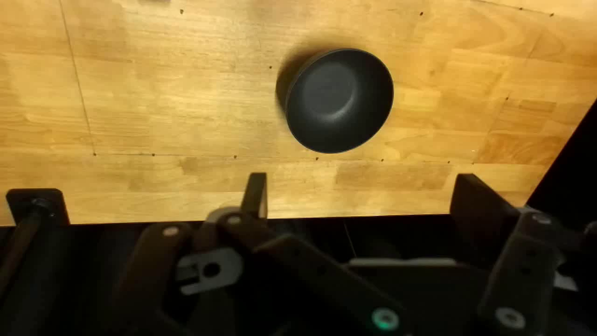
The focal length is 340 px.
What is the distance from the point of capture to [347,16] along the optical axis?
17.04 inches

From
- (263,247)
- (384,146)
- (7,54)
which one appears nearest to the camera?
(263,247)

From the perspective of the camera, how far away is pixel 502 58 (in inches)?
20.04

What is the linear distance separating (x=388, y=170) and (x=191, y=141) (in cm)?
32.0

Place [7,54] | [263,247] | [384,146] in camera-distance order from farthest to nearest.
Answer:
1. [384,146]
2. [7,54]
3. [263,247]

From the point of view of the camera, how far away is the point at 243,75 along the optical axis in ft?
1.464

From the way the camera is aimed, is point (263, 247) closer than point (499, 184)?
Yes

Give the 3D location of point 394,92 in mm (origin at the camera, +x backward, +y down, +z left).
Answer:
(-502, -113, -137)

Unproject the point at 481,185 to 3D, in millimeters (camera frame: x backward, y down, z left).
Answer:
(-142, 7, -75)

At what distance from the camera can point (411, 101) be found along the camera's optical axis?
51.6cm

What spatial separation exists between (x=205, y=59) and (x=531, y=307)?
1.398ft

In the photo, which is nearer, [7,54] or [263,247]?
[263,247]

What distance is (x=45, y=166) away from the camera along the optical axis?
45.8 cm

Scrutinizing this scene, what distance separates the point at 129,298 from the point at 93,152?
0.452 meters

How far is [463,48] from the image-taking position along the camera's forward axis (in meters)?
0.488

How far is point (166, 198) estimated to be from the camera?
0.522 m

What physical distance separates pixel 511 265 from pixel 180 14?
416 mm

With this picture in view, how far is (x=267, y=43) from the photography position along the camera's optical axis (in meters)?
0.431

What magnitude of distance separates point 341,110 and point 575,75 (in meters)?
0.392

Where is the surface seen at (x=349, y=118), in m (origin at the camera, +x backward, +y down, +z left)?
(-0.497, -0.075, -0.071)

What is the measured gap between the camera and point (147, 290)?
0.083m

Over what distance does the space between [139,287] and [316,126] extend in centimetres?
42.2

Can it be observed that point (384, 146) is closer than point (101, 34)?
No
